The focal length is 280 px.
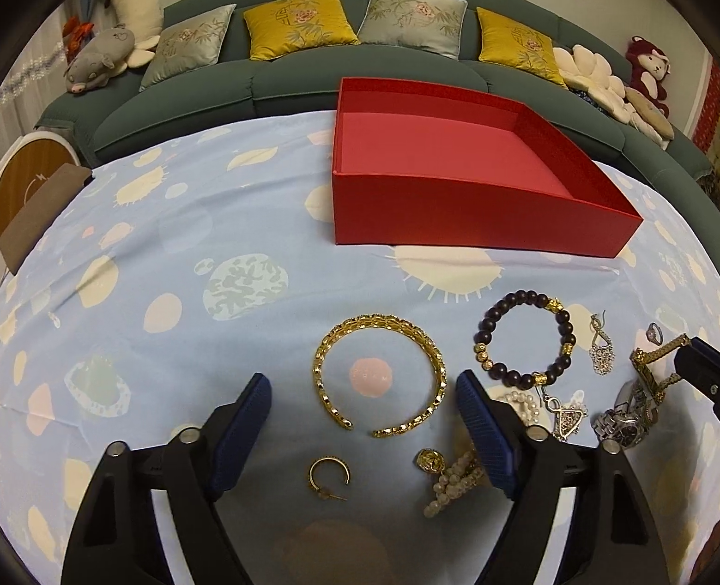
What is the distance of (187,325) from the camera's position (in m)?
0.14

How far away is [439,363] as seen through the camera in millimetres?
124

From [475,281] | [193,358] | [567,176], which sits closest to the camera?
[193,358]

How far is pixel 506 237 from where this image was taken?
160mm

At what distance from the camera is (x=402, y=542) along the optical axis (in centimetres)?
8.0

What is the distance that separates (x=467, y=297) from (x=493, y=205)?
0.05 metres

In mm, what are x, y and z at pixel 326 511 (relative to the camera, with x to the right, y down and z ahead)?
(-14, 86, 88)

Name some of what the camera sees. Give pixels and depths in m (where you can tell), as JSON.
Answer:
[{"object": "dark bead bracelet", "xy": [524, 339]}, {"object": "gold hoop earring", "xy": [329, 474]}, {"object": "silver watch", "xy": [626, 421]}, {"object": "blue cloth", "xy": [178, 232], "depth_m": 0.177}, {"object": "open gold bangle", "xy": [318, 359]}]

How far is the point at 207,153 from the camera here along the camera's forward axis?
250 mm

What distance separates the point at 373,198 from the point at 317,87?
2.401ft

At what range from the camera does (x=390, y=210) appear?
0.14m

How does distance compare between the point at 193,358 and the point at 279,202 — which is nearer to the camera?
the point at 193,358

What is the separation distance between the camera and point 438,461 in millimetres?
99

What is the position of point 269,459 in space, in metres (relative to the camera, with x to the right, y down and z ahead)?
(-0.038, 0.068, 0.100)

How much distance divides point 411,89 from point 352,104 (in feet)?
0.24

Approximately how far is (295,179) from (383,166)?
0.07 metres

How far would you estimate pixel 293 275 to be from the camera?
0.15m

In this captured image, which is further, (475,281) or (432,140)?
(432,140)
